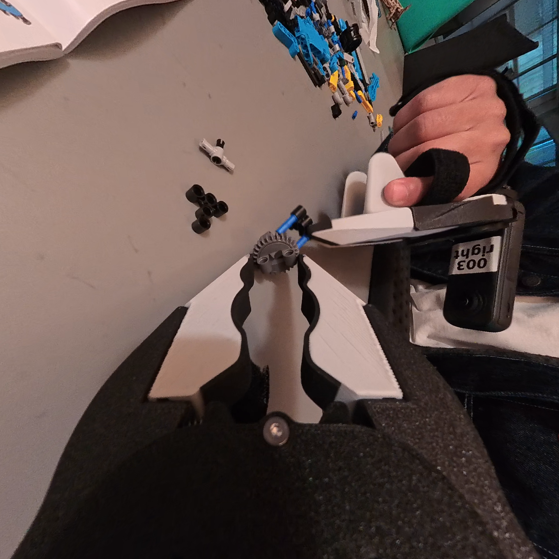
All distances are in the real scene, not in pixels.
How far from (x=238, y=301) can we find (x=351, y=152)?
1.053ft

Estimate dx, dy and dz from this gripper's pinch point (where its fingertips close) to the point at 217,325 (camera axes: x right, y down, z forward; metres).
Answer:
(-0.022, 0.031, -0.069)

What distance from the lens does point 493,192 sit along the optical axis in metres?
0.17

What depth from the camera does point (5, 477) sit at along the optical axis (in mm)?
70

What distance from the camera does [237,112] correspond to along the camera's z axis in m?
0.17

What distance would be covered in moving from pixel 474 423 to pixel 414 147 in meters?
0.27

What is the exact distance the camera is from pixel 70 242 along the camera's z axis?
3.57 inches

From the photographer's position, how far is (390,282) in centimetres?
29.9

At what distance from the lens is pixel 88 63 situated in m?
0.11

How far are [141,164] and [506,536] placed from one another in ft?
0.54

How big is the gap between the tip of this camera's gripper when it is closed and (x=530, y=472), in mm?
282

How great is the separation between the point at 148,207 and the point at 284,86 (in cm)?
20.2

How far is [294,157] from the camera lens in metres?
0.22

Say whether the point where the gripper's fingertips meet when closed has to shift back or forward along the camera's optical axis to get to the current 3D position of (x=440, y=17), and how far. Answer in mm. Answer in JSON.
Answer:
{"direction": "forward", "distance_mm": 787}

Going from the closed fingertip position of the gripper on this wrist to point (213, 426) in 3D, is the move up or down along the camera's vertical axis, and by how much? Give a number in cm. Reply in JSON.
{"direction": "down", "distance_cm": 4.7}

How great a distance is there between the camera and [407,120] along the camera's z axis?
0.18m

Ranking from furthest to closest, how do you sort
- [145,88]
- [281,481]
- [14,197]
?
1. [145,88]
2. [14,197]
3. [281,481]

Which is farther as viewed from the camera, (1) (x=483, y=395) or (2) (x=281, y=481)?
(1) (x=483, y=395)

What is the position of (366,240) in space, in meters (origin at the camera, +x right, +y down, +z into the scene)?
(0.057, -0.026, 0.155)

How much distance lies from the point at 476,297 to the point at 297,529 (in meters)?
0.22

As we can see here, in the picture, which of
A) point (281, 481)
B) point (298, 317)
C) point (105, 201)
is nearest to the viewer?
point (281, 481)

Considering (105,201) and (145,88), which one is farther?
(145,88)

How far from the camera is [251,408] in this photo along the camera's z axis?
0.14 meters

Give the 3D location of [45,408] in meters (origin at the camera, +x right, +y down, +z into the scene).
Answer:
(-0.078, 0.043, 0.079)

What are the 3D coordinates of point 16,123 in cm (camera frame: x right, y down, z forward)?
(-9.5, -5.7, 8.5)

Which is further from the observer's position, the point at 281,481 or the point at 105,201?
the point at 105,201

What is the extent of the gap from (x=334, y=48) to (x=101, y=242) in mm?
403
